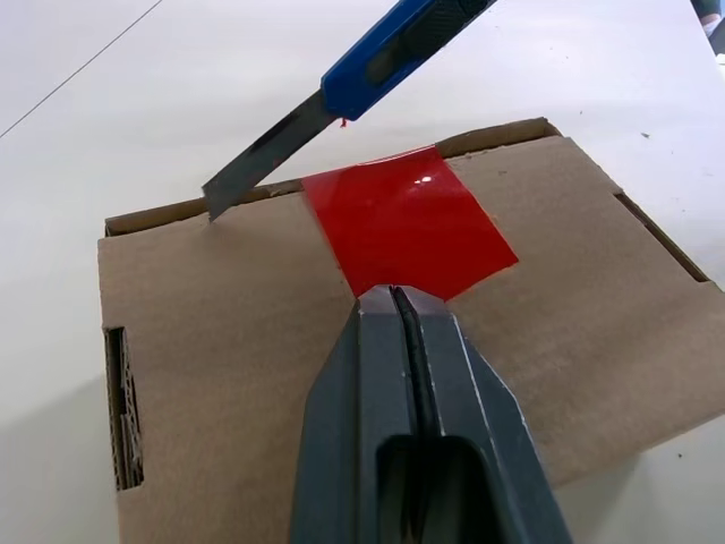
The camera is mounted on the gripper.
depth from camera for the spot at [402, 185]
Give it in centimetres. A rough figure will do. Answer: about 13 cm
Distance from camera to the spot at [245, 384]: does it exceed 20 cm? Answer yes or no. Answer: no
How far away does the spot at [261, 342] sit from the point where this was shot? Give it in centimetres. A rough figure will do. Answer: about 10 cm
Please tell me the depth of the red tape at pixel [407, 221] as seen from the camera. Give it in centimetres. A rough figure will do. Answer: about 12 cm
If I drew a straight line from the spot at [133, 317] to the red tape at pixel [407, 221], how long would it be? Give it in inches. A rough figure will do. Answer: about 3 in
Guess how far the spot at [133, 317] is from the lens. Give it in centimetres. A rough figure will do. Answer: about 10 cm
